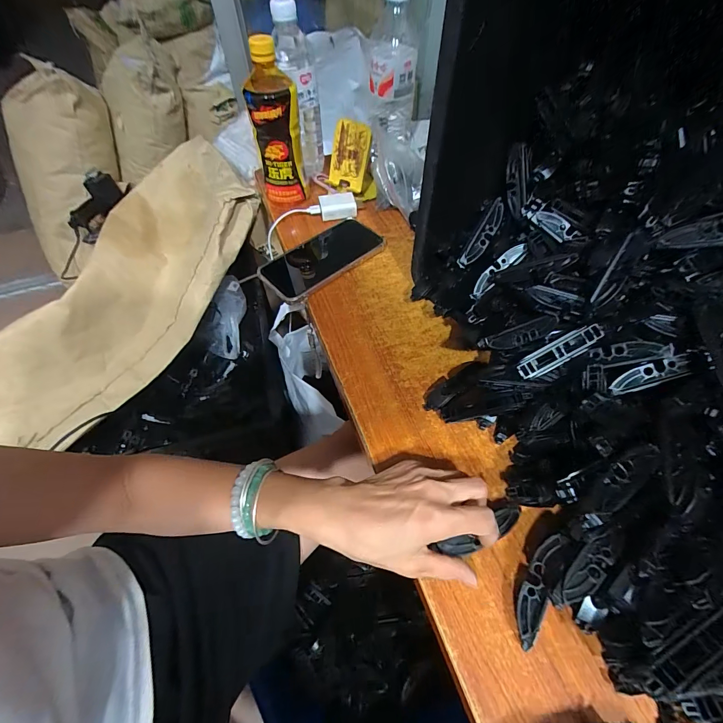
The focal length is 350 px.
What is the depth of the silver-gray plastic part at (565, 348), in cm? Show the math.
Endpoints: (518, 375), (602, 329)
Actual size ≈ 8.2 cm
Apparent size = sqrt((602 - 518)^2 + (375 - 329)^2) = 96 px
Depth = focal length * actual size / apparent size = 350 * 8.2 / 96 = 29.9 cm
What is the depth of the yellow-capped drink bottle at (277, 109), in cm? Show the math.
Endpoints: (257, 33), (296, 203)
Actual size ≈ 24.0 cm
Apparent size = sqrt((296 - 257)^2 + (203 - 33)^2) = 174 px
Depth = focal length * actual size / apparent size = 350 * 24.0 / 174 = 48.3 cm
